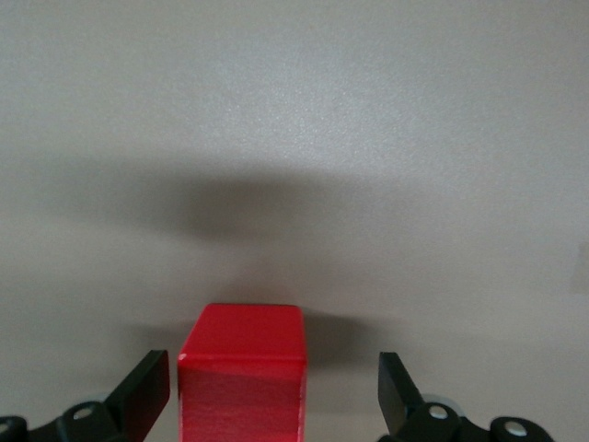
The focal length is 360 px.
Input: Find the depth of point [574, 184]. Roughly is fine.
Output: 7 inches.
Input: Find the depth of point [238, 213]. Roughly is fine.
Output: 7 inches.
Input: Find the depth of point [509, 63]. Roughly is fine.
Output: 6 inches.
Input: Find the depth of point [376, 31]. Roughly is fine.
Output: 6 inches.
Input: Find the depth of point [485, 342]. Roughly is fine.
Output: 7 inches.
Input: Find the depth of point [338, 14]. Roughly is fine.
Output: 6 inches.
